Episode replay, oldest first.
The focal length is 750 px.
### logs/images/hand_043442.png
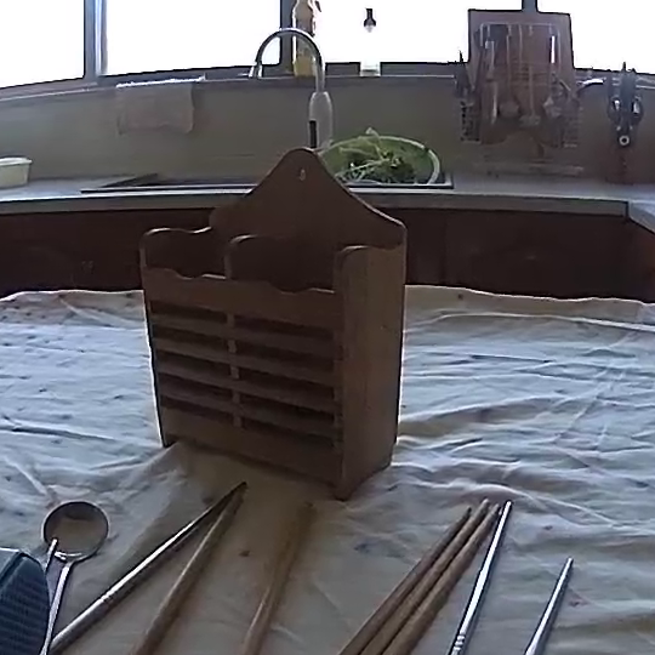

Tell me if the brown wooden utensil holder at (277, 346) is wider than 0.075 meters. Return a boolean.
true
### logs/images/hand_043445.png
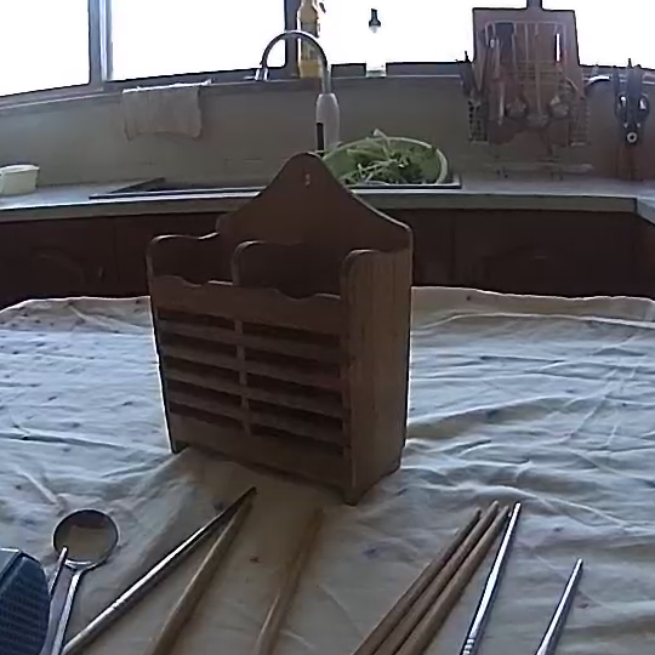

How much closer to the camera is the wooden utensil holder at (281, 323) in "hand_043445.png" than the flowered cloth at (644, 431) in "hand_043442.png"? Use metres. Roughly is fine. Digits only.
0.08
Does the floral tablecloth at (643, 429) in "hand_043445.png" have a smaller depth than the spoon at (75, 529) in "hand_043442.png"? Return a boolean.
false
